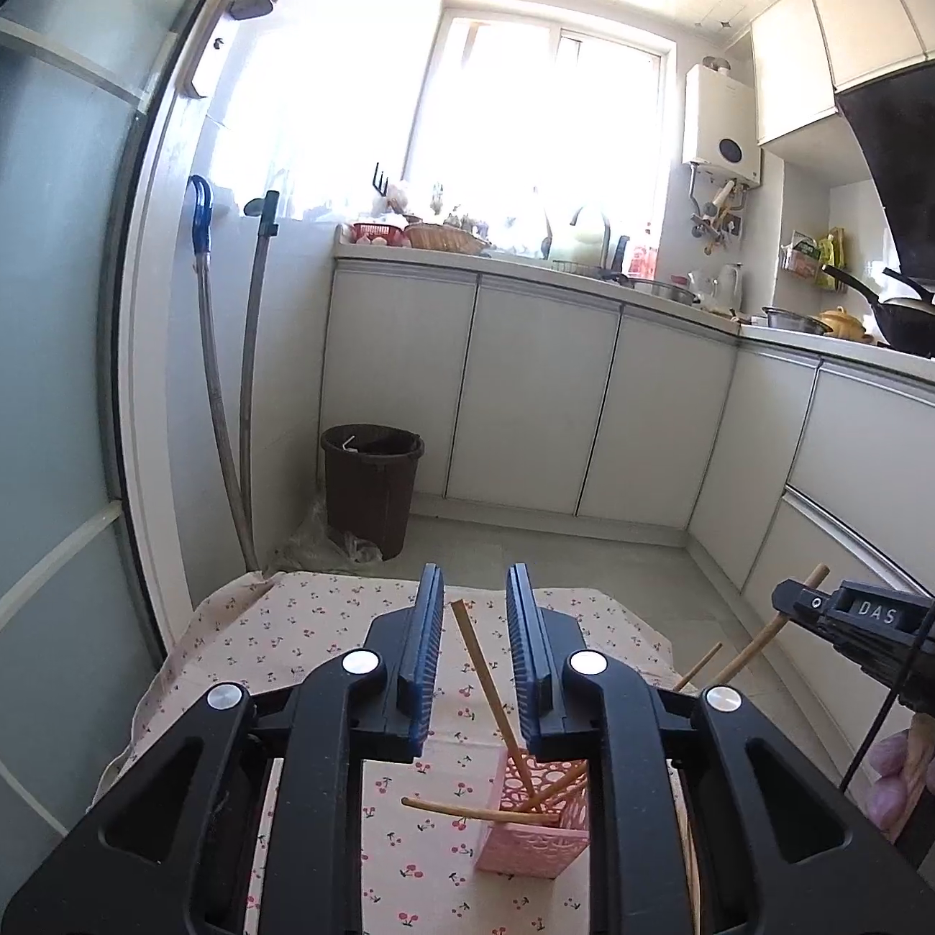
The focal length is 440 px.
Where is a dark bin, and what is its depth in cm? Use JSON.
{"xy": [371, 462], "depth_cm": 95.7}
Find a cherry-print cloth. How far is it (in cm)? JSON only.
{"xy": [260, 634], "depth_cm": 44.4}
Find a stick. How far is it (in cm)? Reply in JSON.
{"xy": [459, 605], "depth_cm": 25.4}
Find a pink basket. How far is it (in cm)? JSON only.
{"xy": [511, 849], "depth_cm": 21.6}
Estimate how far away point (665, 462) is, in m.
1.27
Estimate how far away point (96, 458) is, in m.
0.27
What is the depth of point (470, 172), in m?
1.54
